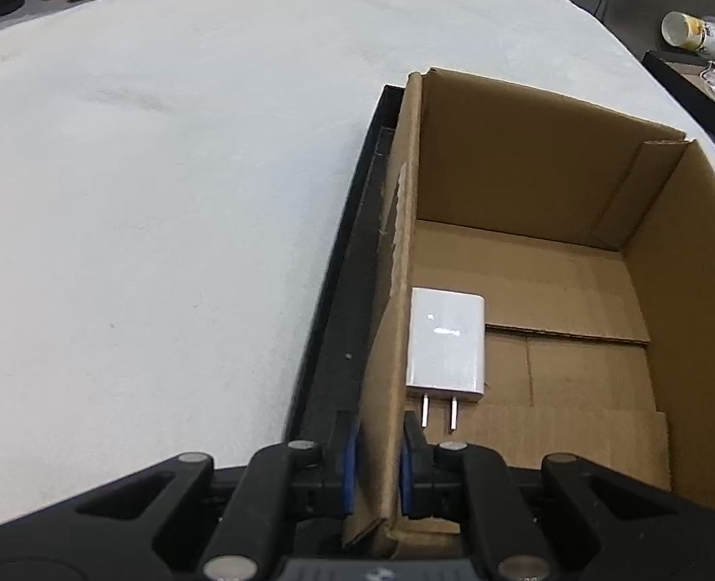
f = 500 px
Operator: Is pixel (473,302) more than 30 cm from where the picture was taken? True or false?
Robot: False
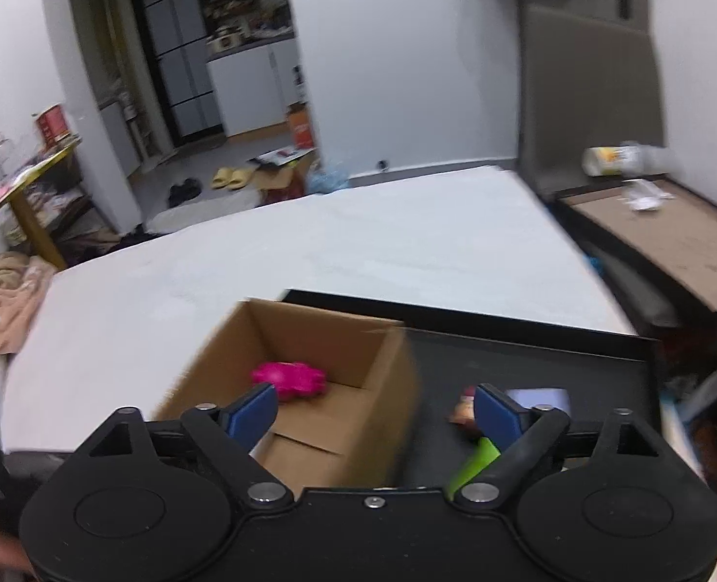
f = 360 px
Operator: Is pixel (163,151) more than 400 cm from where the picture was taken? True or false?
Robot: False
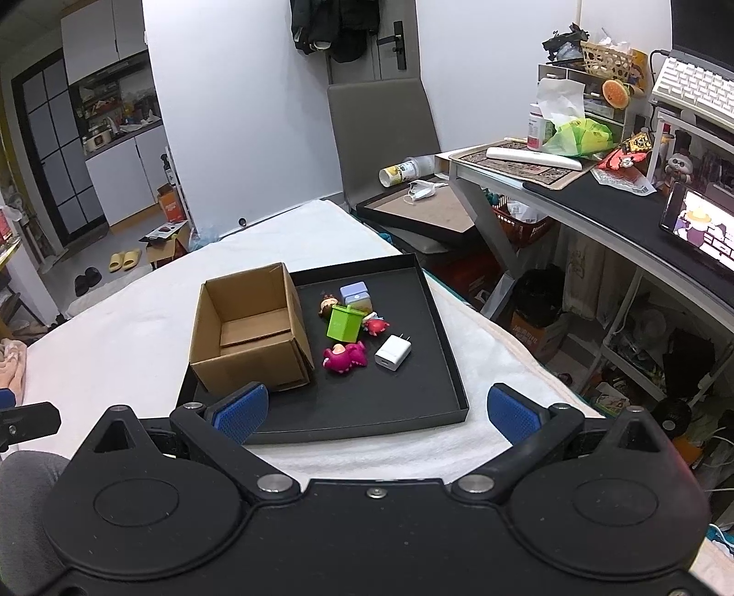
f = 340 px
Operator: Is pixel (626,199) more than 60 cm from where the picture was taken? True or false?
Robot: False
